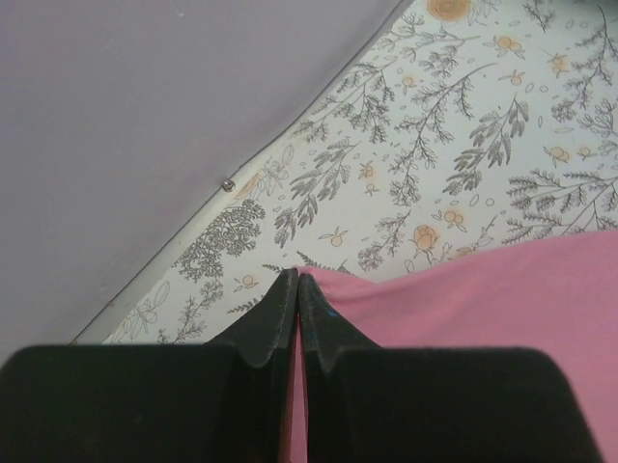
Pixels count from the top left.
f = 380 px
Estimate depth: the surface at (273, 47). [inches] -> 11.1
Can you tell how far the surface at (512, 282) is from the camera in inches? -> 10.5
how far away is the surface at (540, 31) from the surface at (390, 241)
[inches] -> 9.5
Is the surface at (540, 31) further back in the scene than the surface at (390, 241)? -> yes
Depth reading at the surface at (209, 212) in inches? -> 12.6
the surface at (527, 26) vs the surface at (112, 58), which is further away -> surface at (527, 26)
